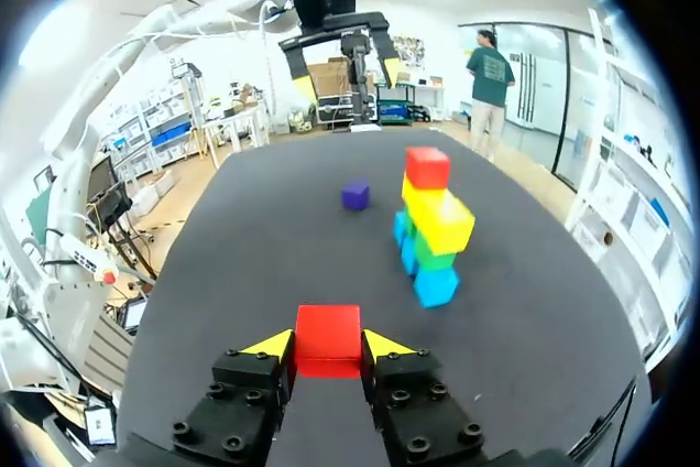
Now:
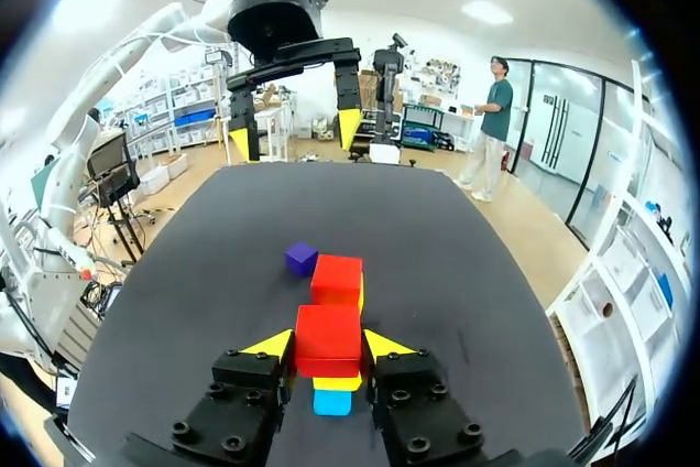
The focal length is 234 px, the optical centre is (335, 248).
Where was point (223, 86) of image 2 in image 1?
[195, 97]
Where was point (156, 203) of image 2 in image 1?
[151, 222]
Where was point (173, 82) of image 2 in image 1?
[143, 103]
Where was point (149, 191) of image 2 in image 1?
[140, 212]
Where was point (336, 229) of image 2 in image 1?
[369, 176]
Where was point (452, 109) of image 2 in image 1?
[422, 81]
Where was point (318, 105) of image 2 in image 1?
[292, 99]
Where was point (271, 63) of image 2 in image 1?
[317, 29]
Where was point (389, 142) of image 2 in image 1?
[368, 122]
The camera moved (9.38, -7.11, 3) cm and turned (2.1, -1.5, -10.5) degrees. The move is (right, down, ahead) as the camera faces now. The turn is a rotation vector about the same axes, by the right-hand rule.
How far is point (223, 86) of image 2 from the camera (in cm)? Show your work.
Match in image 1: (195, 97)
Lens distortion: too large to triangulate
Estimated depth ≈ 305.7 cm
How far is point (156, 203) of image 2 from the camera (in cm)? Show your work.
Match in image 1: (151, 222)
Lens distortion: too large to triangulate
Estimated depth ≈ 198.0 cm
